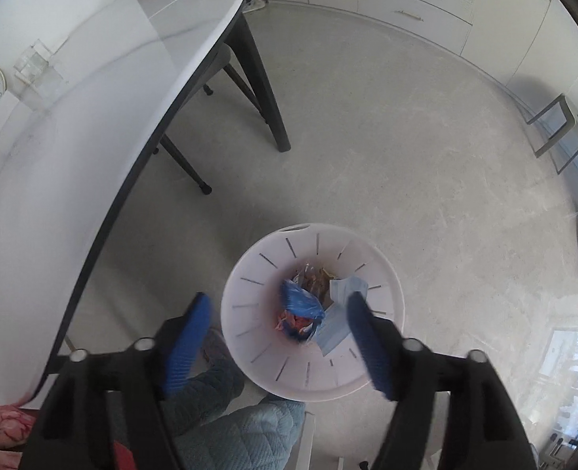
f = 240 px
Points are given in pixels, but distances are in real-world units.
> The spot at (315, 153) and the spot at (93, 326): distance? No need to be exact. Spell it out.
one hundred thirty-five centimetres
> If I drew a straight line from the spot at (239, 48) to the spot at (311, 228), how long would it be? No need to be exact. Spell it out.
forty-eight centimetres
> How far away does the spot at (239, 48) sit from the point where this was shot? No need to be exact. Spell it out.
forty-five centimetres
